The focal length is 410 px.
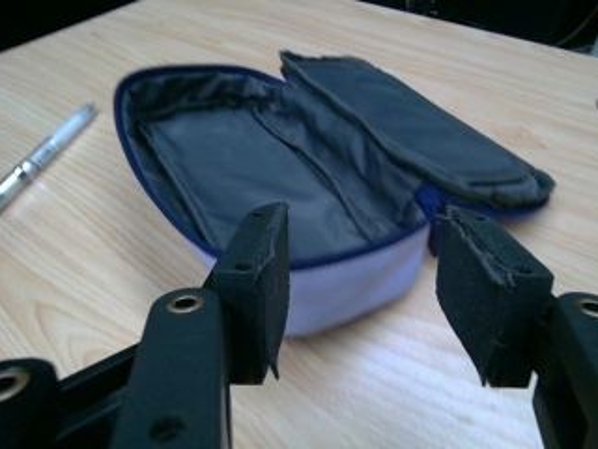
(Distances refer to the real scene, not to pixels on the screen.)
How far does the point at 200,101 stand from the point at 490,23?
5.004ft

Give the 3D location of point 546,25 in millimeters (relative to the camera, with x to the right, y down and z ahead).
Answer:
(900, -725, 1397)

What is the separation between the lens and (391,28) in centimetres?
42.4

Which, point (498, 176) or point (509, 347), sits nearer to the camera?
point (509, 347)

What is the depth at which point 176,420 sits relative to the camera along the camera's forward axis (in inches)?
2.04

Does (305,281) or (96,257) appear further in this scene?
(96,257)

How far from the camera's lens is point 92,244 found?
0.818 feet

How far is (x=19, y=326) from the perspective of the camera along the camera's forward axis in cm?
21.6

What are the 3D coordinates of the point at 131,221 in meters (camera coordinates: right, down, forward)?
(-0.102, -0.002, 0.259)

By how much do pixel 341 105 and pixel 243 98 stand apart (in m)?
0.087

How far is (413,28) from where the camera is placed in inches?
16.60

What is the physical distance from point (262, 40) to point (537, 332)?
0.412 meters

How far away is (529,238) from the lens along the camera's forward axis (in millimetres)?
230

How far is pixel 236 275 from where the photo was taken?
0.248 feet

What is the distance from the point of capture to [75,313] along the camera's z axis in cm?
21.9

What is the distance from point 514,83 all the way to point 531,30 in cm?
139.9

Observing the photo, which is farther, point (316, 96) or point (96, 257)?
point (316, 96)

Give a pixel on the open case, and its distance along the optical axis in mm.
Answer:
(309, 178), 270 mm
